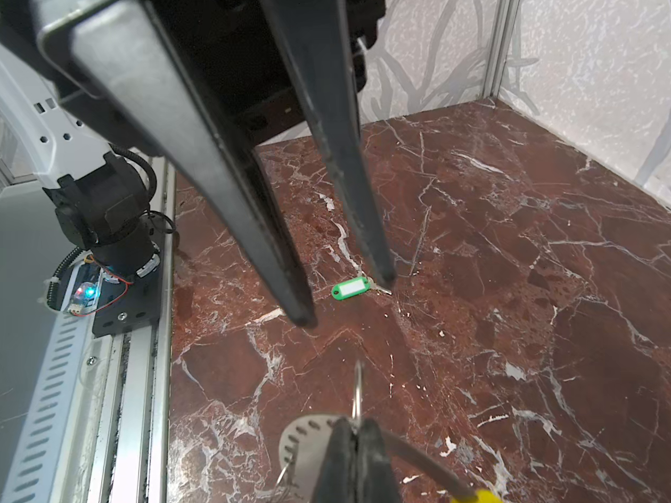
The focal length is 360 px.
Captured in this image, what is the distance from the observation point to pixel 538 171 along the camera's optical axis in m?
0.595

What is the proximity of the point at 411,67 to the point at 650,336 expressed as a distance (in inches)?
24.72

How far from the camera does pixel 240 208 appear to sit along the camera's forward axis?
8.0 centimetres

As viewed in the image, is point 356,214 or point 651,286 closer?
point 356,214

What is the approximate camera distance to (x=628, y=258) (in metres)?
0.453

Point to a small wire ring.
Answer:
[358, 390]

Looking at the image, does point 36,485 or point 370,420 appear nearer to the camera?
point 370,420

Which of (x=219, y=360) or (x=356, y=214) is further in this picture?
(x=219, y=360)

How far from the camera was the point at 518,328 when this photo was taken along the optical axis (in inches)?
15.69

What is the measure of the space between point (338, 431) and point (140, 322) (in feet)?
1.360

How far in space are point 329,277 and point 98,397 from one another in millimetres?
268

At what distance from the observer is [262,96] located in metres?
0.123

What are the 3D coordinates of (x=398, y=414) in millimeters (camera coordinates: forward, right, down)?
(348, 60, 144)

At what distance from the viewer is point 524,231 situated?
499mm

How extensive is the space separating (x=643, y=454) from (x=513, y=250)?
0.776ft

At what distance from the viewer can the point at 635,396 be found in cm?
34.0

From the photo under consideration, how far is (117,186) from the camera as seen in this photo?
0.399 metres

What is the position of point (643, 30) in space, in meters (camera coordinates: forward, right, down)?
(0.513, 0.473, -0.318)
